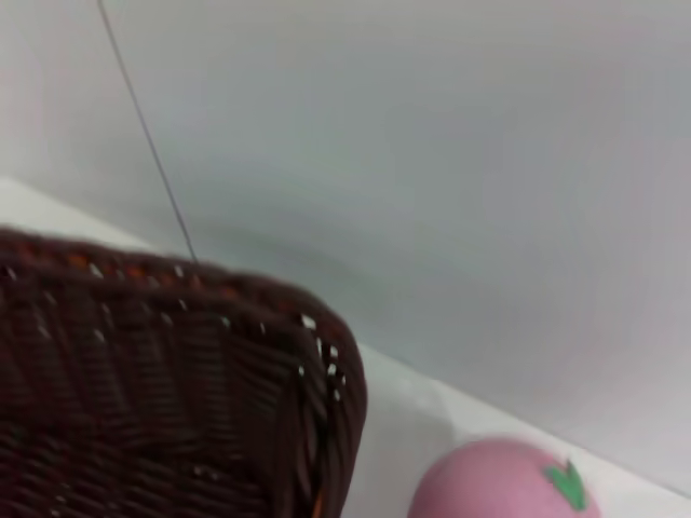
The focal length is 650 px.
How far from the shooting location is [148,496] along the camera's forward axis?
0.251 metres

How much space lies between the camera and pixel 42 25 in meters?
0.243

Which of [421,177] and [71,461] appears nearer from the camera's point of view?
[421,177]

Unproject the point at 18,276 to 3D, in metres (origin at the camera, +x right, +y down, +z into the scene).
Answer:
(-0.107, 0.005, 0.211)

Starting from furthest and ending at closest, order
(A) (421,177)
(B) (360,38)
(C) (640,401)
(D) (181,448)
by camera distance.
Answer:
(D) (181,448)
(C) (640,401)
(A) (421,177)
(B) (360,38)

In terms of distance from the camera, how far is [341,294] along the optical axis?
278 mm

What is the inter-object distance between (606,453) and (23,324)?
0.225 metres

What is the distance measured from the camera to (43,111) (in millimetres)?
293

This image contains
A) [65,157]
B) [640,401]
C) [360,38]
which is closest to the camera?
[360,38]

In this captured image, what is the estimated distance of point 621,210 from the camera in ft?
0.559

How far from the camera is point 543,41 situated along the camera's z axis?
14.7 centimetres

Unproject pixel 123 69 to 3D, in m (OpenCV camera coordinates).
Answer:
(-0.083, -0.069, 0.238)

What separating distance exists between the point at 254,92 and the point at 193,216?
0.329 feet

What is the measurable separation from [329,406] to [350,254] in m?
0.089

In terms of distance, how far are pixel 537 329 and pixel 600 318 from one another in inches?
1.01

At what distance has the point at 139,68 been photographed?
23.2 cm

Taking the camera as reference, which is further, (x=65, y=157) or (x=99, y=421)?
(x=65, y=157)

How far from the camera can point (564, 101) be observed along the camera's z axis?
0.155 meters

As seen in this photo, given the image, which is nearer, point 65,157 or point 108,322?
point 108,322

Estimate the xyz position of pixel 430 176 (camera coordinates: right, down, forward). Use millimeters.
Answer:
(23, -25, 196)

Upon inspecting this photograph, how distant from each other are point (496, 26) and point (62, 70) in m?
0.185

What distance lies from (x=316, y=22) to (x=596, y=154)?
0.262 ft

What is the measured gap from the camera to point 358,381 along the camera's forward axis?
0.181 m
